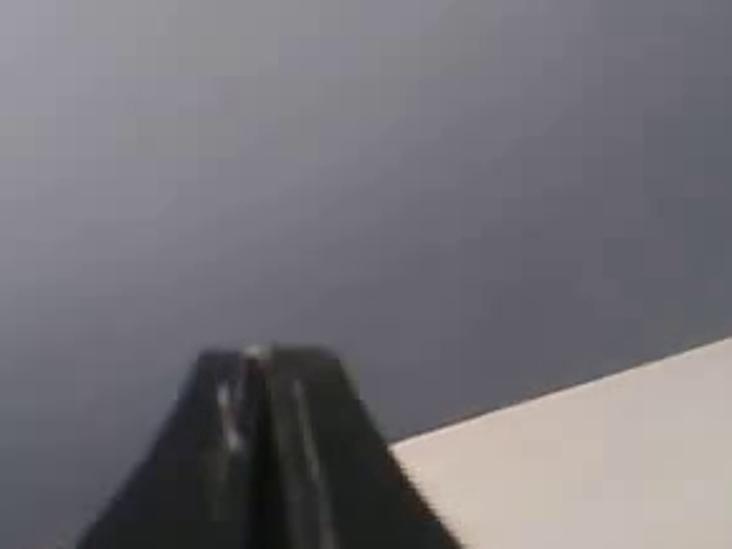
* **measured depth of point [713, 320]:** 953 mm.
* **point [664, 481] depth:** 616 mm.
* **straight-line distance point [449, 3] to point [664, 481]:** 389 mm.
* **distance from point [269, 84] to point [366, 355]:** 219 mm.
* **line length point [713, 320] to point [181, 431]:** 894 mm.
